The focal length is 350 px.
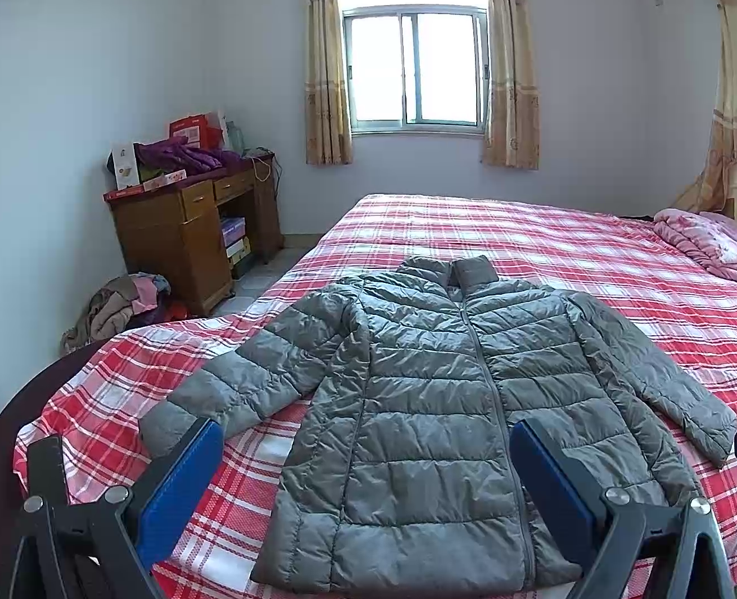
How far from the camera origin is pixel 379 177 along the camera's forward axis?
238.8cm

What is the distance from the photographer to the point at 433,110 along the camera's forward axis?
2166 mm

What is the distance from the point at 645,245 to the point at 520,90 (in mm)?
1401

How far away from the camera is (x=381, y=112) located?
88.54 inches

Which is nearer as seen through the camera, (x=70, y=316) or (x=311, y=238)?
(x=70, y=316)

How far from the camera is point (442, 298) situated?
0.65m

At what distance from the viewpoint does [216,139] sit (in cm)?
211.1

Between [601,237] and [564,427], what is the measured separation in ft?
3.53

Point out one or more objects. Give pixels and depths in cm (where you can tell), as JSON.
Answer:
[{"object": "cluttered wooden desk", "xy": [193, 225], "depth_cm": 165.7}, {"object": "red plaid bedsheet", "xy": [586, 270], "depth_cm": 82.3}, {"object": "grey quilted puffer jacket", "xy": [434, 411], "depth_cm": 40.2}, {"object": "window", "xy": [415, 68]}]

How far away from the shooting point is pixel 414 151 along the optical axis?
7.403ft

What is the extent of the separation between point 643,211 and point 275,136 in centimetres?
286.5

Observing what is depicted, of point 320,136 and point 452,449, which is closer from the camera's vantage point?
point 452,449

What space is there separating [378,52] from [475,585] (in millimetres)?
2733

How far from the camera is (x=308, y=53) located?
200.2 cm

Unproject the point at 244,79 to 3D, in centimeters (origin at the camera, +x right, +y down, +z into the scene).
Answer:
(-95.9, -174.6, 221.2)

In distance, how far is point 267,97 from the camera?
2253mm

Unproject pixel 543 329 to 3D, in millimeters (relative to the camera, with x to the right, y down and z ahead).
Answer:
(294, 47, 528)

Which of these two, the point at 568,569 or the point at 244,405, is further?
the point at 244,405
